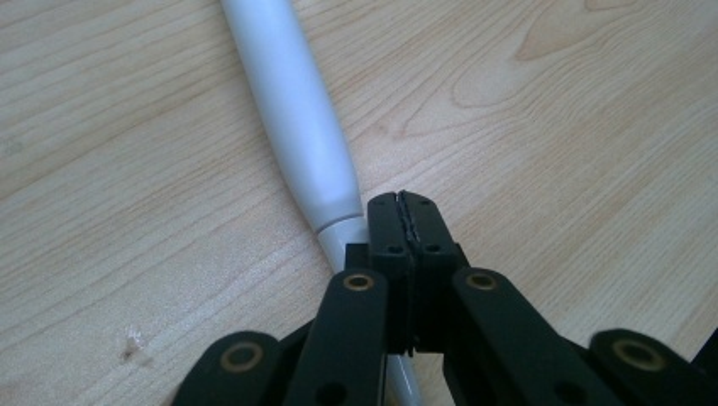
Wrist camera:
1. Check whether the camera can see a long white plastic tube. (Y/N)
Y
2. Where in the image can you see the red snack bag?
The camera can't see the red snack bag from here.
3. Compare the depth of the spot at 97,303 and the spot at 204,24. Which is farther?
I think the spot at 204,24.
4. I'd like the distance from the camera to the spot at 102,119. Round it.
Roughly 5 inches from the viewpoint.
